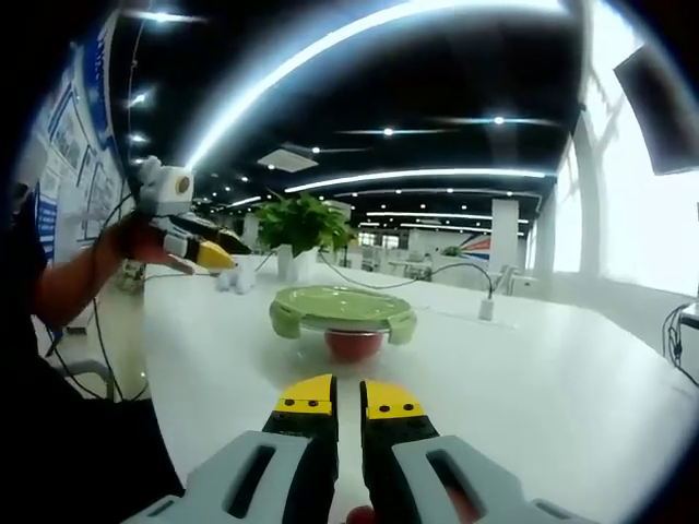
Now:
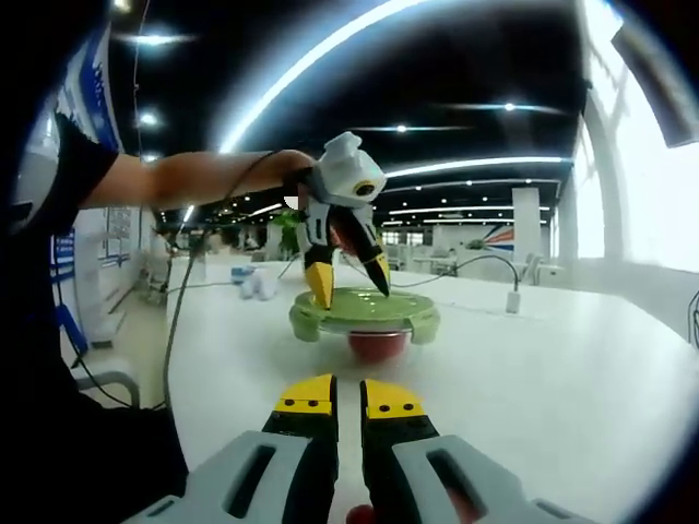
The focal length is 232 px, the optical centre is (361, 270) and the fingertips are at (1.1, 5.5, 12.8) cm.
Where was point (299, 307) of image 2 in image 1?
[280, 302]
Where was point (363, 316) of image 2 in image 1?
[342, 314]
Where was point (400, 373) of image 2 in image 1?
[376, 373]
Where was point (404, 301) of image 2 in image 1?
[382, 303]
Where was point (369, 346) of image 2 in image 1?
[346, 345]
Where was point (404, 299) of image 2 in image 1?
[382, 301]
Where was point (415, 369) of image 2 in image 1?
[392, 369]
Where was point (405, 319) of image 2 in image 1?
[384, 320]
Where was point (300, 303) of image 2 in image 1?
[281, 298]
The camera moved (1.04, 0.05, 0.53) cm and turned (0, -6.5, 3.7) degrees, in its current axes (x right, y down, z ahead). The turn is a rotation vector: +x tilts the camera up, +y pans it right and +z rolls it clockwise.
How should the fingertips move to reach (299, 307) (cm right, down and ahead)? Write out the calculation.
Match in image 1: (280, 302)
Lens distortion: too large to triangulate
Estimated depth ~ 23.9 cm
Right of the camera ~ -6.6 cm
Down from the camera ~ 4.0 cm
From the fingertips = (right, down, depth) - fingertips = (-6.6, 4.0, 23.9) - (1.1, 5.5, 12.8) = (-7.7, -1.5, 11.1) cm
Between the fingers? no
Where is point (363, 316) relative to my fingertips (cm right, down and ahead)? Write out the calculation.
Match in image 1: (342, 314)
Lens distortion: too large to triangulate
Estimated depth ~ 21.7 cm
Right of the camera = (x - centre x) * depth / focal length = (363 - 361) * 21.7 / 232 = 0.2 cm
Down from the camera = (y - centre y) * depth / focal length = (316 - 270) * 21.7 / 232 = 4.3 cm
From the fingertips = (right, down, depth) - fingertips = (0.2, 4.3, 21.7) - (1.1, 5.5, 12.8) = (-0.9, -1.2, 8.9) cm
Between the fingers? no
